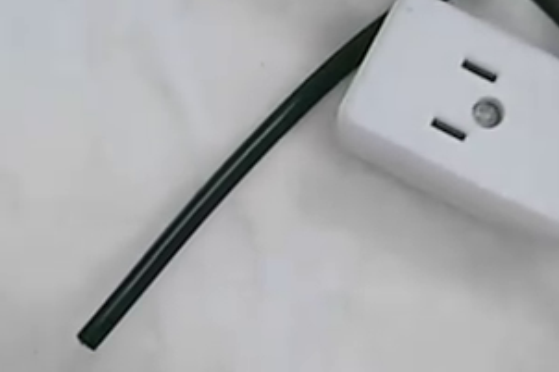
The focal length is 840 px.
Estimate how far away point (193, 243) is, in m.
0.161
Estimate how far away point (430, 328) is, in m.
0.156
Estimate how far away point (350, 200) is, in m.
0.156
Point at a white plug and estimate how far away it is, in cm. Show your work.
Pixel: (469, 111)
Edge pixels: (463, 207), (542, 50)
Size in the image = sqrt((542 - 463)^2 + (207 - 50)^2) = 176 px
True size: about 2.9 cm
Distance from the camera = focal length * true size / size in the image = 840 * 2.9 / 176 = 13.8 cm
